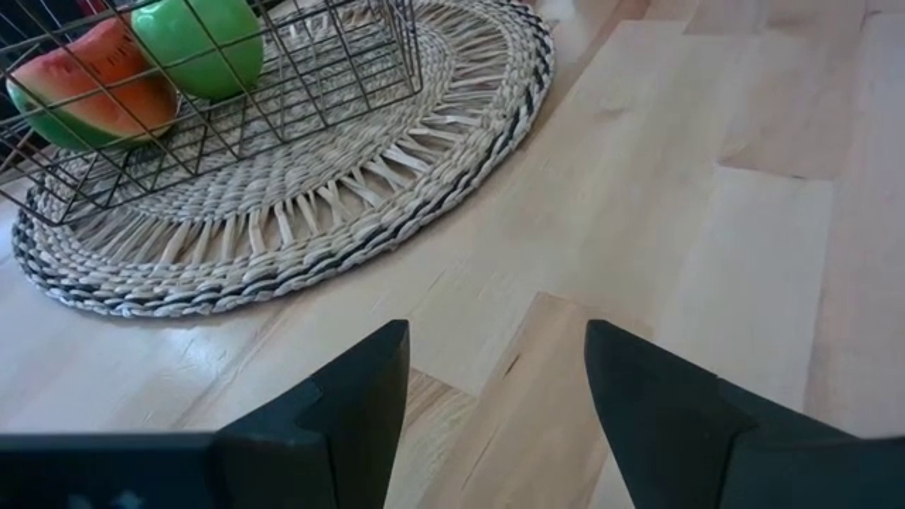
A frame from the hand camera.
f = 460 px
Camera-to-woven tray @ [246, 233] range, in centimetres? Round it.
22 centimetres
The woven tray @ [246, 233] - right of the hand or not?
nope
